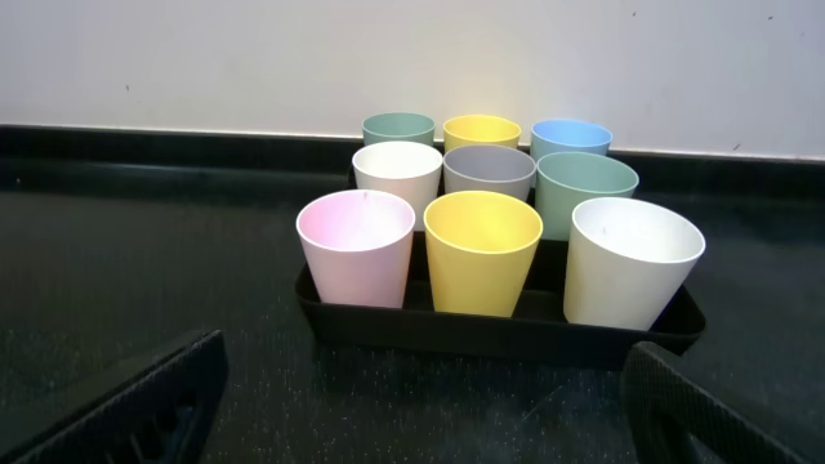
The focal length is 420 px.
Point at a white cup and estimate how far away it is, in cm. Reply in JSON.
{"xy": [637, 245], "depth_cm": 32.2}
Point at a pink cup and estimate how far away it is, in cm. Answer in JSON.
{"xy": [353, 224], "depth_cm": 33.3}
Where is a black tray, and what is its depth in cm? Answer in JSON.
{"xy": [534, 337], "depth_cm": 28.4}
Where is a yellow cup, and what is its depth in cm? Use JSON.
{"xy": [482, 224], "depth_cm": 33.7}
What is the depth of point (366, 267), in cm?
27.3
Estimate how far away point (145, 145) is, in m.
0.59
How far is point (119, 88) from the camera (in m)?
0.58
